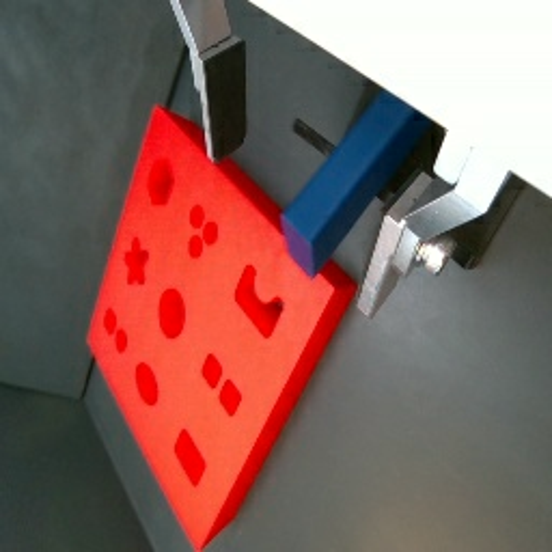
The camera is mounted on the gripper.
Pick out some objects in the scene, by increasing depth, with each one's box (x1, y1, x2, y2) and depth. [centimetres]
- blue rectangular block: [282, 93, 429, 276]; 17.3 cm
- red shape sorter board: [88, 108, 356, 550]; 29.6 cm

